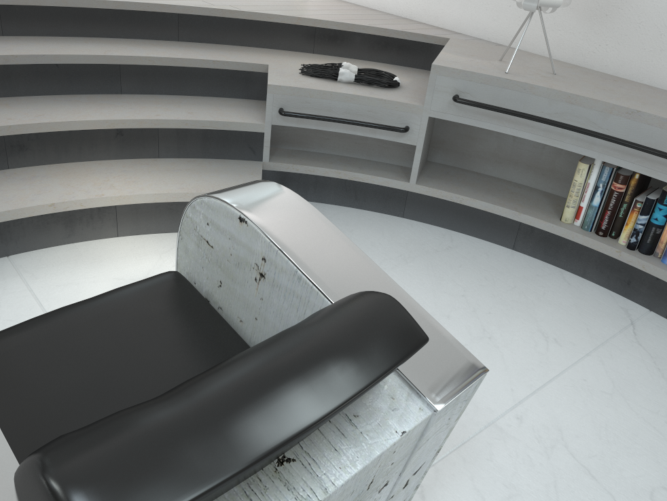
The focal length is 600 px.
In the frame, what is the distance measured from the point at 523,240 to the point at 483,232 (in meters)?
0.17

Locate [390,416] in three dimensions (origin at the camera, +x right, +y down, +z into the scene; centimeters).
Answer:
(8, 25, 91)

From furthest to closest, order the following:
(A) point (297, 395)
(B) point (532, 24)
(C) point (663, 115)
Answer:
(B) point (532, 24), (C) point (663, 115), (A) point (297, 395)

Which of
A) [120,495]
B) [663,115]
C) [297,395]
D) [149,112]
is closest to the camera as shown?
[120,495]

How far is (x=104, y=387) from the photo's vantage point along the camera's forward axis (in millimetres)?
1064

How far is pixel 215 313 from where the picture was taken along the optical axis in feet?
4.17

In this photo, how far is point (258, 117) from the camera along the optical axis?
8.67ft

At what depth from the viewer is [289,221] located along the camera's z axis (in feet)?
3.84

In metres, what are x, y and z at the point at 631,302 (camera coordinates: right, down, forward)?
(1.14, 0.20, 2.31)

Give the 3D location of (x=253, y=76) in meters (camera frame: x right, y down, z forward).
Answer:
(-0.38, -0.82, 2.80)

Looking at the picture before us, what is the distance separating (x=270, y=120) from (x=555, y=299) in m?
1.36

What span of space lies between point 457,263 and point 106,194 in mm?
1372

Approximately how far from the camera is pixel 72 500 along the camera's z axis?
1.81 ft

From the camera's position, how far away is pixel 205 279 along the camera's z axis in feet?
4.36

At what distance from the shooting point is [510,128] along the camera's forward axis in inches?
93.6

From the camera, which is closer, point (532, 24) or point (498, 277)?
point (498, 277)

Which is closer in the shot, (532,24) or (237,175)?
(237,175)

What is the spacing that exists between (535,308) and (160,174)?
154 centimetres

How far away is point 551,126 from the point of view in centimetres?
230

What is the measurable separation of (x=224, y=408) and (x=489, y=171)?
240cm

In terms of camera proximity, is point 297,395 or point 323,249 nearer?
point 297,395

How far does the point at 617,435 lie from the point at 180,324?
1244 mm

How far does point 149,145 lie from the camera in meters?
2.51
